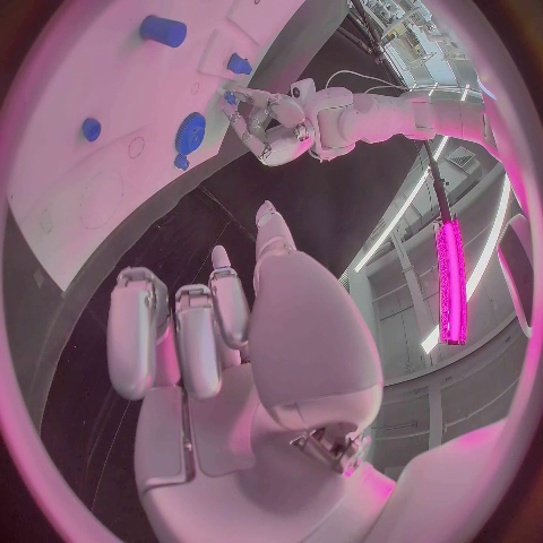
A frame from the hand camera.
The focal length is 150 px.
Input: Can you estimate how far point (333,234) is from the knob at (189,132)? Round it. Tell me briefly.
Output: Roughly 101 cm.
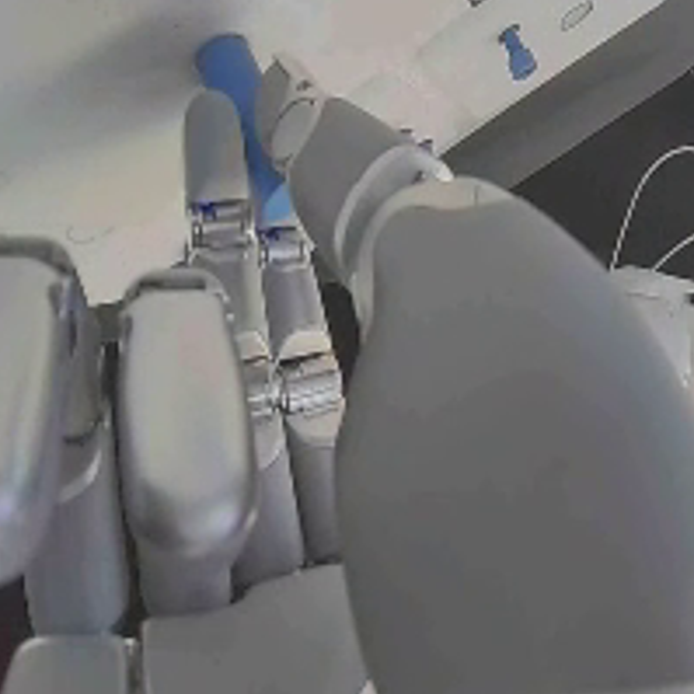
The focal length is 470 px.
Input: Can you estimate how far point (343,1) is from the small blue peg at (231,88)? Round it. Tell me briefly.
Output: Roughly 5 cm.
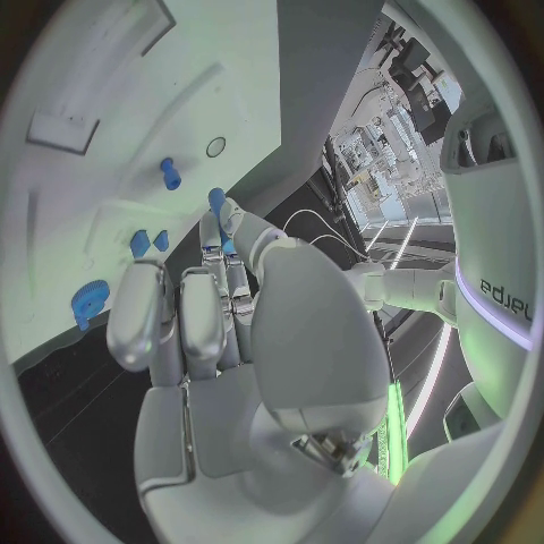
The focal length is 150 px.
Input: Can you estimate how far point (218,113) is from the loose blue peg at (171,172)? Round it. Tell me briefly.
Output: Roughly 6 cm.
